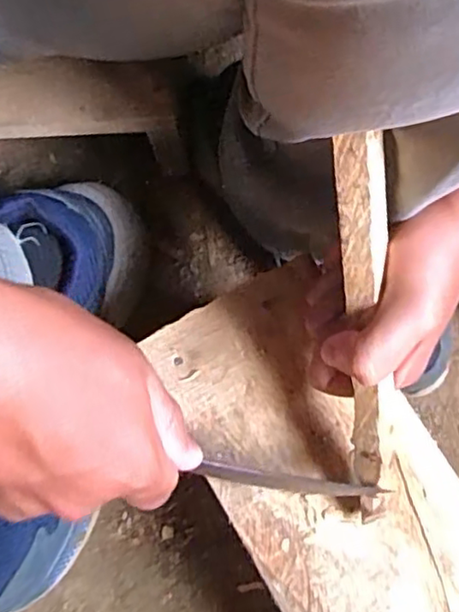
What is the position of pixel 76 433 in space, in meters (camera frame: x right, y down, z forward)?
(-0.052, 0.044, 0.232)

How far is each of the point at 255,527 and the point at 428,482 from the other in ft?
0.315

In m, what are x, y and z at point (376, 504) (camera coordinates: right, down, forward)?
(0.074, 0.098, 0.315)

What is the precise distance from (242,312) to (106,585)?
22.6 centimetres

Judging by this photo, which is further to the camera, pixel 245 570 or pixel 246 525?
pixel 245 570

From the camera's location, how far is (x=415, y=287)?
26.8 centimetres

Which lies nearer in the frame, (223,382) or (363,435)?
(363,435)

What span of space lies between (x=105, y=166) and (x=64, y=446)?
35.8 cm

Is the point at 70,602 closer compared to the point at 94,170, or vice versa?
the point at 70,602

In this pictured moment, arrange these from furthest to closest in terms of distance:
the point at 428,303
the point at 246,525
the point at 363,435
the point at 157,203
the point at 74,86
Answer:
the point at 157,203
the point at 74,86
the point at 246,525
the point at 363,435
the point at 428,303

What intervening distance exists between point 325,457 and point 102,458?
14.6 centimetres

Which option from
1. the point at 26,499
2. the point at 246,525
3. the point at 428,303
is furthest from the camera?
the point at 246,525

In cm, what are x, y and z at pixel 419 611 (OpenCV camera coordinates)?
(9.7, 15.5, 32.3)

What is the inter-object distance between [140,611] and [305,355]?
0.224 metres

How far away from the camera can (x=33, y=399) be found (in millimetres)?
219

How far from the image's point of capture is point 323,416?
351 mm

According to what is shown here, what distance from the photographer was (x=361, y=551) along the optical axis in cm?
33.1

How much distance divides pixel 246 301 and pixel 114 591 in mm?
232

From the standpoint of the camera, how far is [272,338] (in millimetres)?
365

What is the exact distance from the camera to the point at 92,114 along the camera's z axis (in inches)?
17.69

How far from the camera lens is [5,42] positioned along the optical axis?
1.202 ft

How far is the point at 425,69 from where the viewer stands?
15.2 cm

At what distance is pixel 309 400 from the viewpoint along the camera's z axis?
35.5 cm
